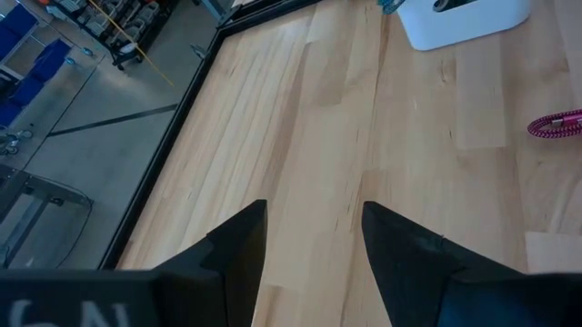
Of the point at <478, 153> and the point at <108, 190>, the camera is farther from the point at <108, 190>.
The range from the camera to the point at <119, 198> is 2.34m.
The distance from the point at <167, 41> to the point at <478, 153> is 4.19m.
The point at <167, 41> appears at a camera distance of 3.73m.
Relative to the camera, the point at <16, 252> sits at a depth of 2.51m.
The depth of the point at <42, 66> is 4.25m.
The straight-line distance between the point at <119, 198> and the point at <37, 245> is 0.96m.
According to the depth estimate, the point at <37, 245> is 2.53m from the camera.
